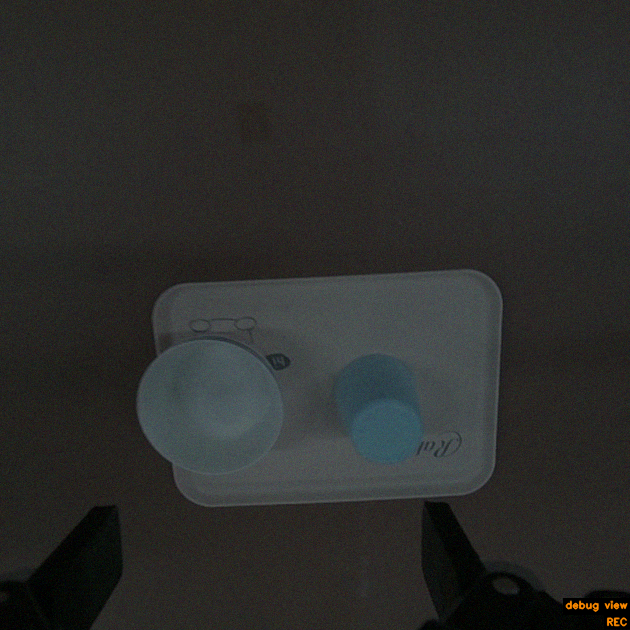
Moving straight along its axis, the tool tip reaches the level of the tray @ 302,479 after 32.2 cm.
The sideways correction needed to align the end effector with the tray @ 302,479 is 0.6 cm to the right.
